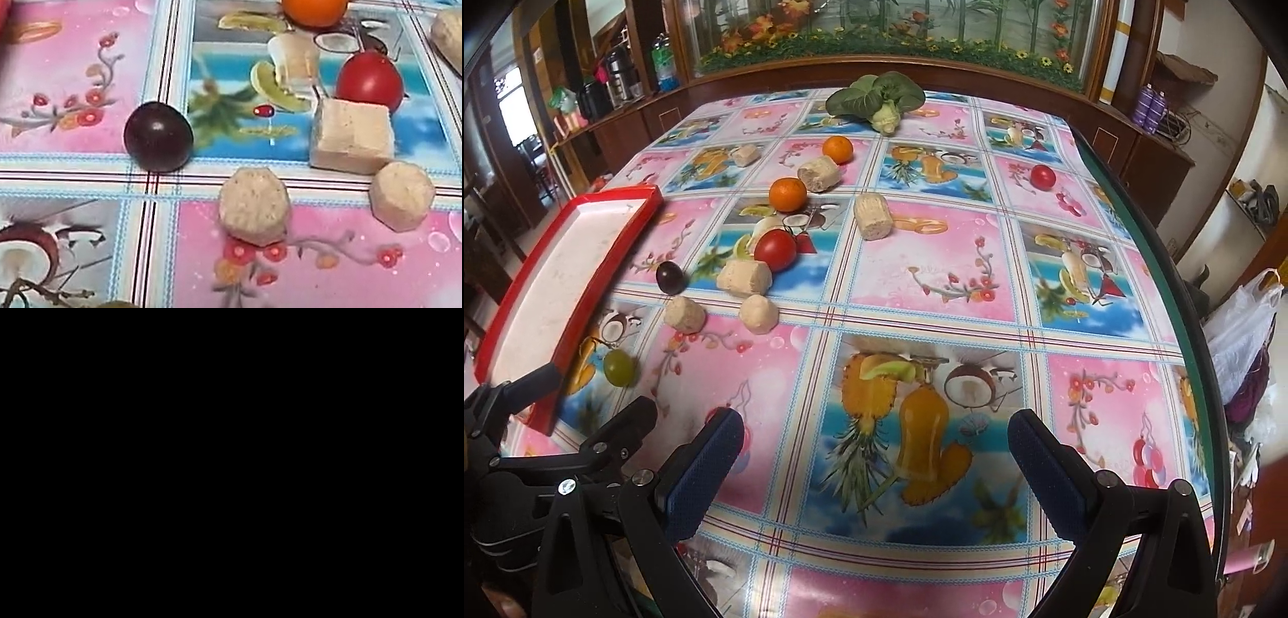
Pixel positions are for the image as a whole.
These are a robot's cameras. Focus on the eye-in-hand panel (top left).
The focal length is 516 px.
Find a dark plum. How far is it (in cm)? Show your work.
Pixel: (159, 137)
Edge pixels: (132, 111), (185, 165)
Apparent span = sqrt((185 - 132)**2 + (165 - 111)**2) = 76 px
Physical span ~ 2.9 cm
Depth = focal length * physical span / apparent span = 516 * 2.9 / 76 = 19.7 cm
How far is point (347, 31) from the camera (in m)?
0.260
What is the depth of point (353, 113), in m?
0.184
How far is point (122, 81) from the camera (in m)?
0.235
